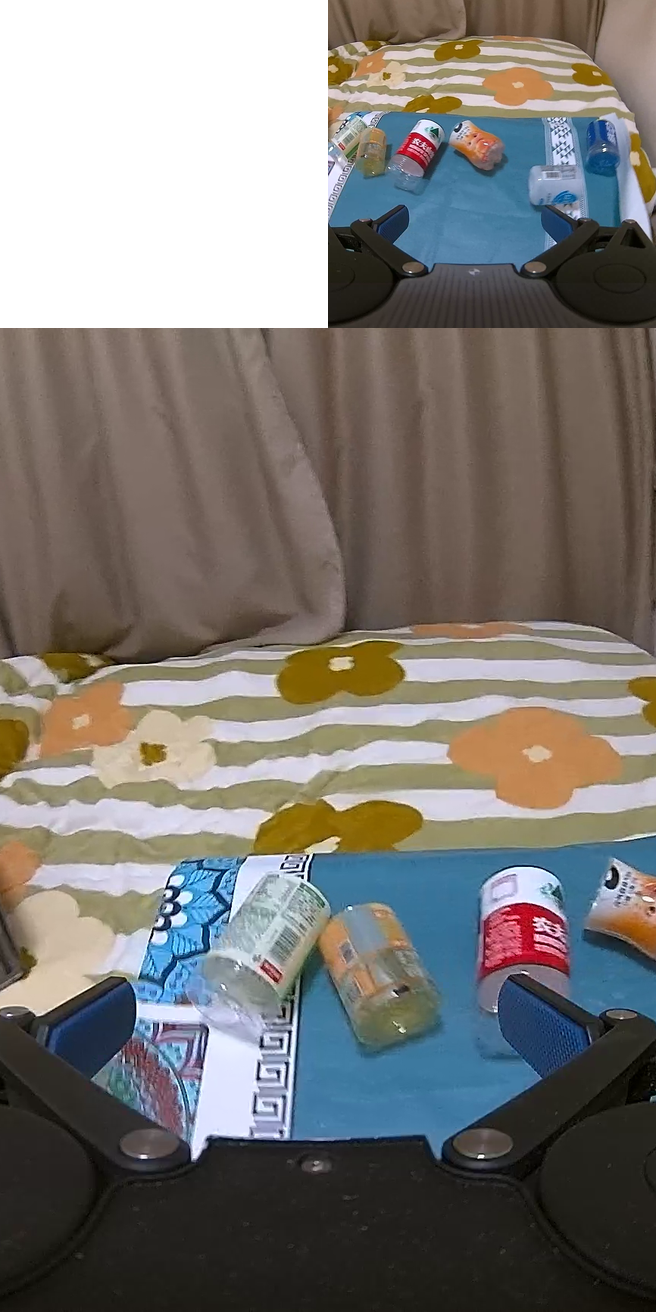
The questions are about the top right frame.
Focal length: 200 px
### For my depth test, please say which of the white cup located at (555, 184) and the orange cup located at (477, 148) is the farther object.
the orange cup

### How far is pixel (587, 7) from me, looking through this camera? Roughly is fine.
98 centimeters

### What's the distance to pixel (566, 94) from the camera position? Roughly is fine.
77 centimeters

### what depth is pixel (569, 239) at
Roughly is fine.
7 centimeters

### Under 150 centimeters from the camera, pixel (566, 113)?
yes

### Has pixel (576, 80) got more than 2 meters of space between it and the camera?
no

